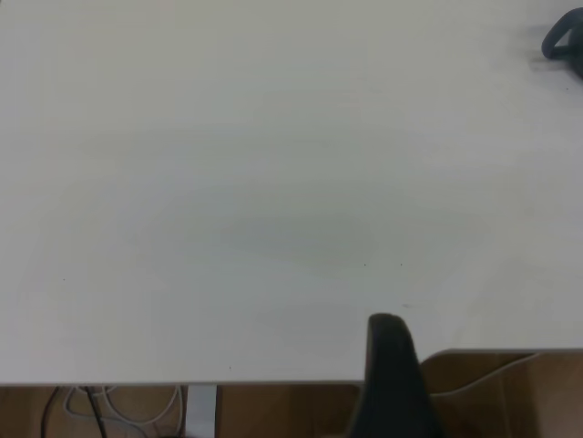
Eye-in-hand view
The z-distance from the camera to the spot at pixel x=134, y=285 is 19.1 inches.
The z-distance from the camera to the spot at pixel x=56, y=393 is 49.1 inches.
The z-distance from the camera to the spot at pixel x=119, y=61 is 22.9 inches.
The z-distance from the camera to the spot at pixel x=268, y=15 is 23.9 inches.
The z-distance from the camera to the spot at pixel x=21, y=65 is 22.8 inches.
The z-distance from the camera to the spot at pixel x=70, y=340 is 18.4 inches.
